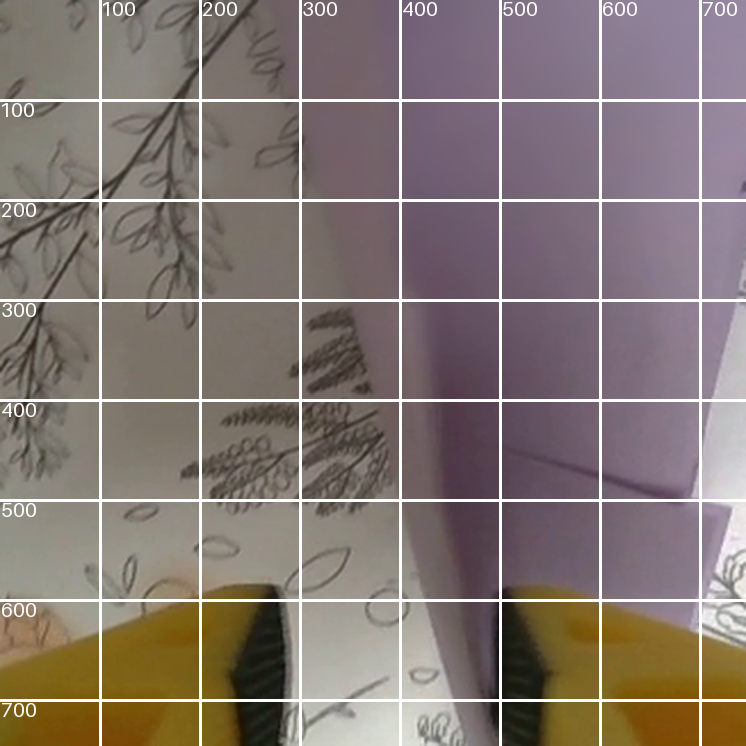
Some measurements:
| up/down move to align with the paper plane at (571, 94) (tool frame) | Up: 0.046 meters. |
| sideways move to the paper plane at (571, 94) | Right: 0.023 meters. |
